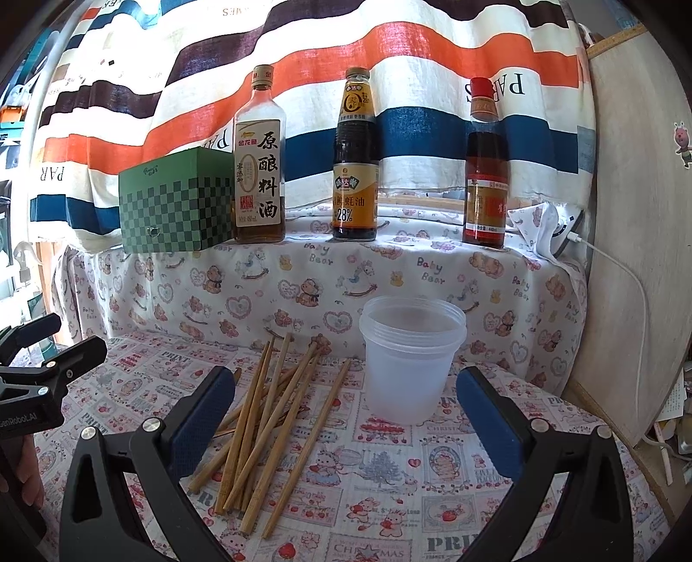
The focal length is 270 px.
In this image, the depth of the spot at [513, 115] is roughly 241 mm.
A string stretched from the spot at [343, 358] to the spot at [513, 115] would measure 407 mm.
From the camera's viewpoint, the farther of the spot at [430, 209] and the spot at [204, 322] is the spot at [430, 209].
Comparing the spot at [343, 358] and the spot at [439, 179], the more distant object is the spot at [343, 358].
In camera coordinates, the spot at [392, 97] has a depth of 259 mm.
